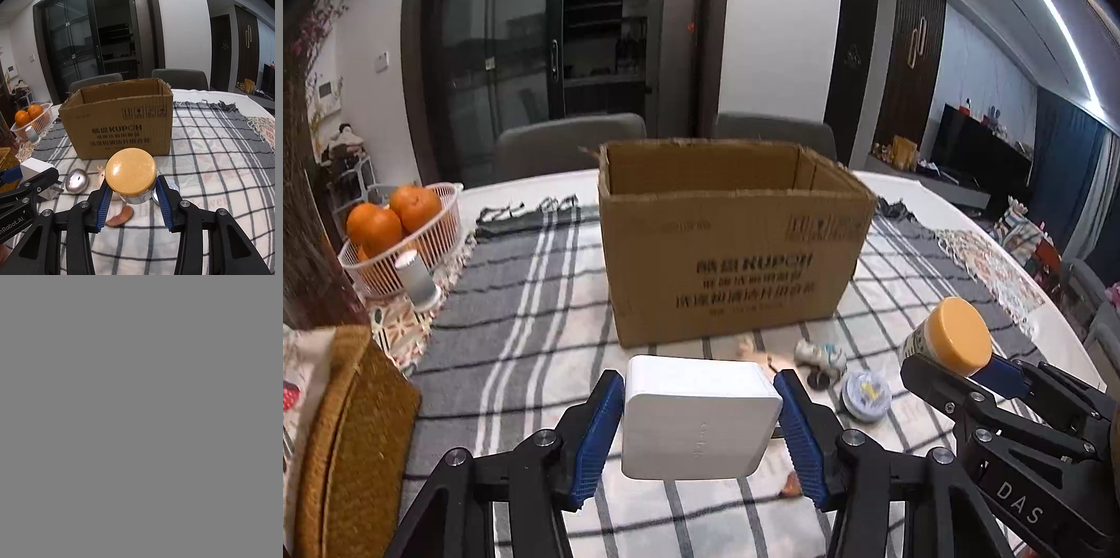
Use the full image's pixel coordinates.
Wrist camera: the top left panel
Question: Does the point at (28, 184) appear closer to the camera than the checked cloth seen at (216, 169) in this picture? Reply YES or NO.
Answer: YES

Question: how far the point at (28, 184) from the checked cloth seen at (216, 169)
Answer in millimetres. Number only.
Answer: 337

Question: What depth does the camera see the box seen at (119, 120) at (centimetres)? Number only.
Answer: 24.5

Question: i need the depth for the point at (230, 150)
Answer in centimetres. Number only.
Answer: 29.8

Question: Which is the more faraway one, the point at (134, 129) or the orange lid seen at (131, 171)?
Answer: point at (134, 129)

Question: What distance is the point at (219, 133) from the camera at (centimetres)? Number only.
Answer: 35.9

